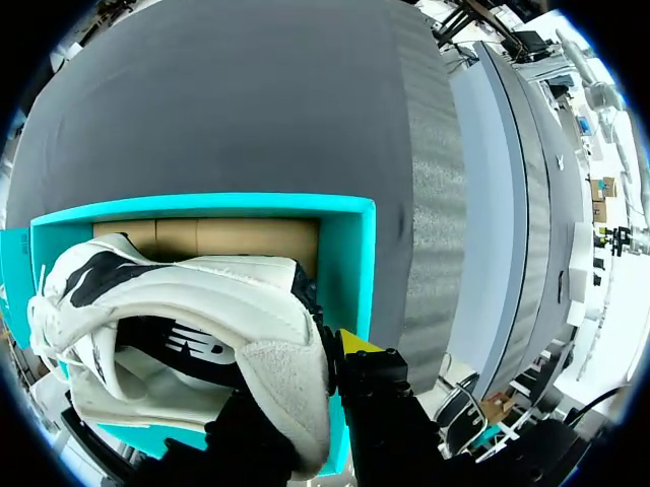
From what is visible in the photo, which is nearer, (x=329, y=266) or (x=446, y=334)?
(x=329, y=266)

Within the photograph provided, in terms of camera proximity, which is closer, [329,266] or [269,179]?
[329,266]

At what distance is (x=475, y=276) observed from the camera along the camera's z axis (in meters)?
0.57

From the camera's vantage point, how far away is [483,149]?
493 mm

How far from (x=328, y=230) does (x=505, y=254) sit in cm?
57.8

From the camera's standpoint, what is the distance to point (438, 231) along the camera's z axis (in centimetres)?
29.6

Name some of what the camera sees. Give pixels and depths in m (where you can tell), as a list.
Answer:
- box (344,213)
- shoe (202,305): 0.068 m

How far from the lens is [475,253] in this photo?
0.57 meters

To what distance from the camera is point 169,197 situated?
0.10 meters

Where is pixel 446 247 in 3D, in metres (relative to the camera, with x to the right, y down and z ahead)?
(0.196, -0.002, 0.303)

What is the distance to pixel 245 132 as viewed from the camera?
0.741 feet

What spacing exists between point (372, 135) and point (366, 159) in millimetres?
40

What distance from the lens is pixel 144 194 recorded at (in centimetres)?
20.4

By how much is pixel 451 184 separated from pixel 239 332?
1.177ft

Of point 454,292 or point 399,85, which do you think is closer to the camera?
point 399,85

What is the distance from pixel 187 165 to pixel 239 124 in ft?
0.27

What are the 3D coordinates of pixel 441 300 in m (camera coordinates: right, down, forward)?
(0.195, 0.087, 0.311)

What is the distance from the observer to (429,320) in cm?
30.9
